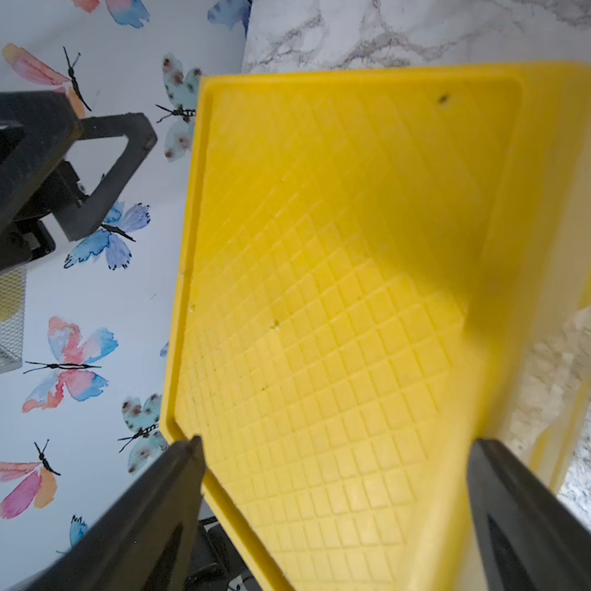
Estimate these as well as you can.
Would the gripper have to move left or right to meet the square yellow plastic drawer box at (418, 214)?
Right!
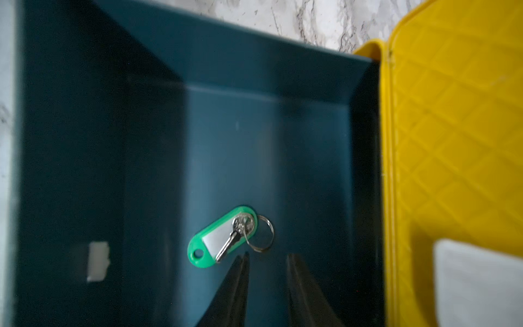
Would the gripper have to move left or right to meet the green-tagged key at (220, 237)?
Left!
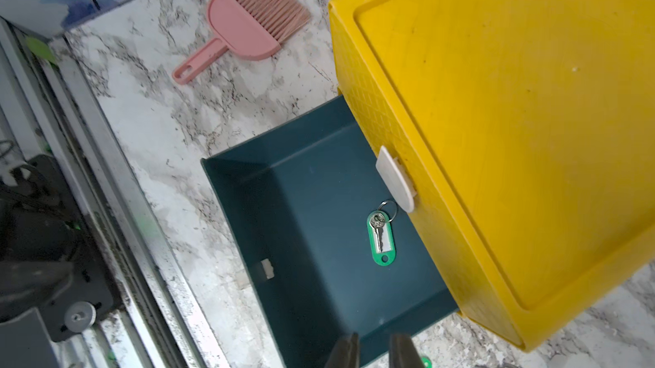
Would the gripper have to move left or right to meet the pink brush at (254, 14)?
Left!
